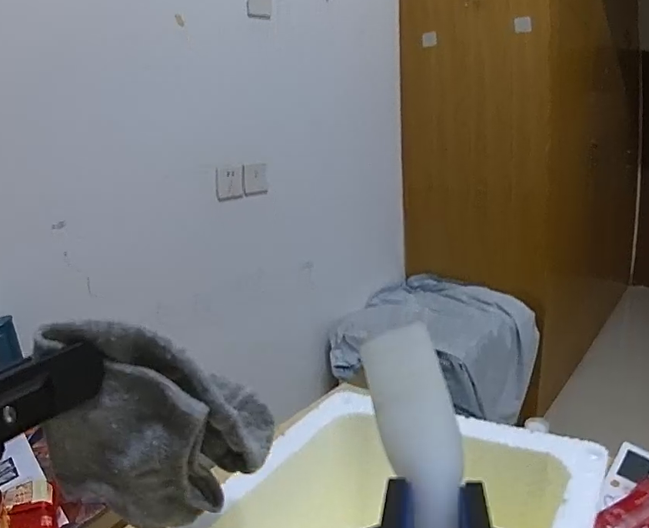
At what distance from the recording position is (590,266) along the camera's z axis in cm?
207.0

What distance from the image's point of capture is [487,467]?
0.742 feet

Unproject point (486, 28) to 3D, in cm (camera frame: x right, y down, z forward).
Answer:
(50.4, -86.7, 146.3)

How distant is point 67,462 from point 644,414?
2136 mm

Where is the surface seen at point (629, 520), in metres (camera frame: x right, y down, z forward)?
(0.218, 0.181, 0.252)

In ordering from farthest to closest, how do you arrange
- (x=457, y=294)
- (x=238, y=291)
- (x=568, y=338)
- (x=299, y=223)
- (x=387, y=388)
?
(x=568, y=338) > (x=457, y=294) > (x=299, y=223) > (x=238, y=291) > (x=387, y=388)

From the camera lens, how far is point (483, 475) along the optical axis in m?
0.23

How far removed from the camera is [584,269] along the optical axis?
1.96 meters

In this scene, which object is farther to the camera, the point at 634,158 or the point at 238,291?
the point at 634,158

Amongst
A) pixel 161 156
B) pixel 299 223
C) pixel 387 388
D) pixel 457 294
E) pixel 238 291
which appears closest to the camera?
pixel 387 388

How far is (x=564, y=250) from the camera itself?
5.408 feet

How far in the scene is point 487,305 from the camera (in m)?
1.54

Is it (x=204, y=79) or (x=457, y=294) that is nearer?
(x=204, y=79)

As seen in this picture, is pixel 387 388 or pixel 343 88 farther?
pixel 343 88

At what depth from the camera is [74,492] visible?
0.509 feet

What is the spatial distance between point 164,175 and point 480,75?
109.1 cm

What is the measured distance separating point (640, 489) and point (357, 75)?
153.6cm

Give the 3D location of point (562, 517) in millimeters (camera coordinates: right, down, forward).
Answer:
(99, 105, 159)

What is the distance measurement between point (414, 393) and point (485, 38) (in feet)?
5.49

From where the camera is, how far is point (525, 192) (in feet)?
4.91

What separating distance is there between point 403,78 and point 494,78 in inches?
14.66

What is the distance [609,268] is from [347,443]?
2750 mm

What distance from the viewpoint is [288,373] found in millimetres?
1469
